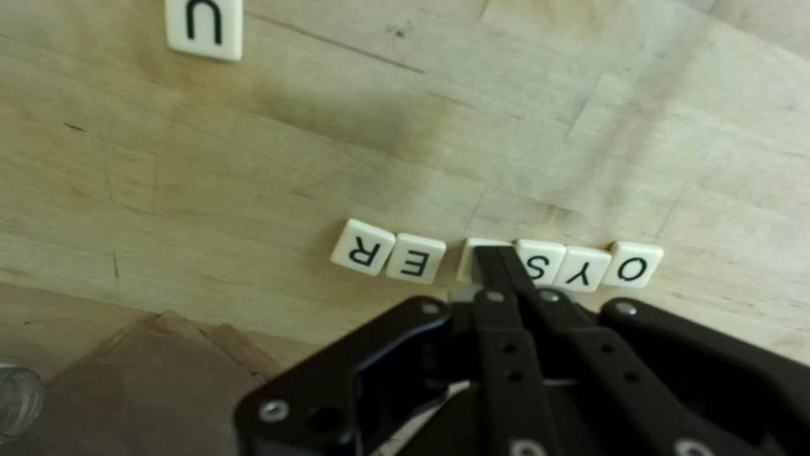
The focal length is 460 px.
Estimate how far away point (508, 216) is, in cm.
16.6
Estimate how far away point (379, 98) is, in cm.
14.0
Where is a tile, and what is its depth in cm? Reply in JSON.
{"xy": [364, 246], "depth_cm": 16.6}
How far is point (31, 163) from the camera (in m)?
0.147
